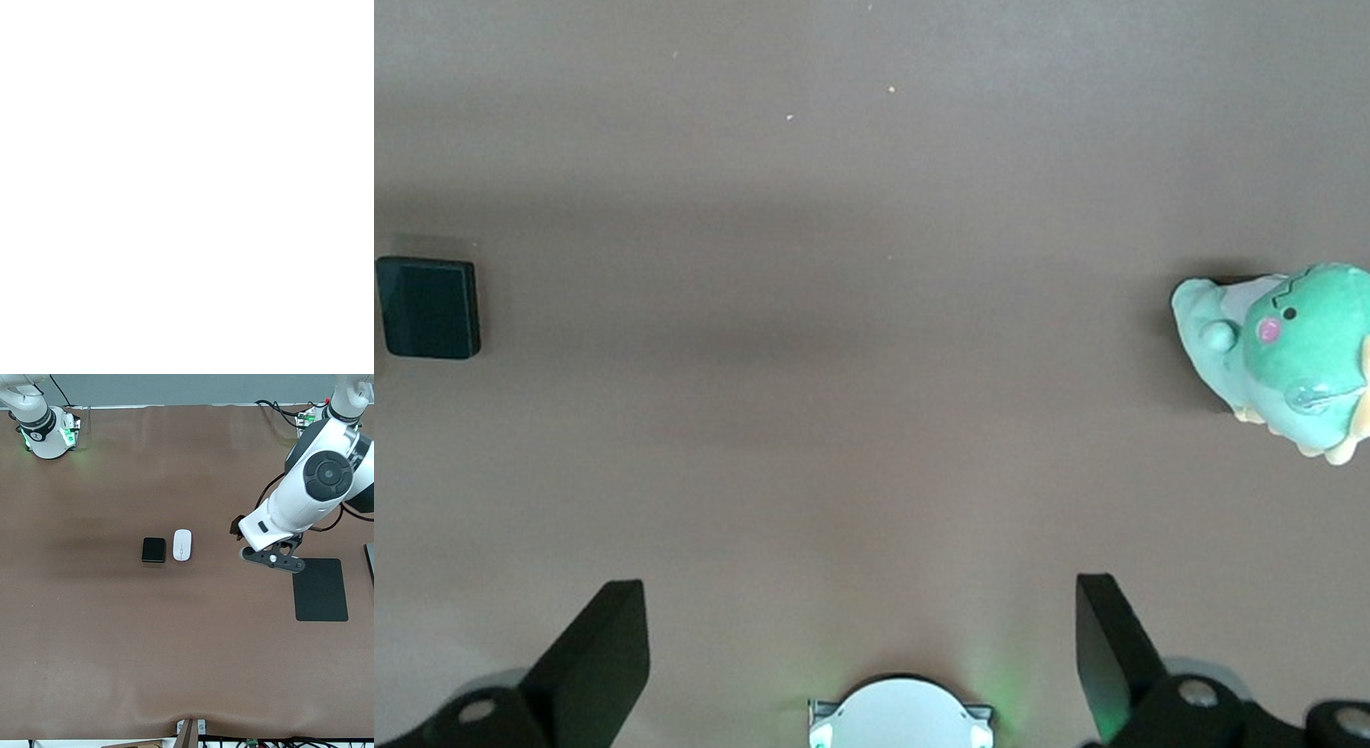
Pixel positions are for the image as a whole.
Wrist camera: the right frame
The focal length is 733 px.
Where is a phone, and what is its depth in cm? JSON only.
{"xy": [427, 307], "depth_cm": 59.8}
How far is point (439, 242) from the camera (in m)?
0.60
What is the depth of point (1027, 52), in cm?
56.4
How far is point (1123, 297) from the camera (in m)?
0.62
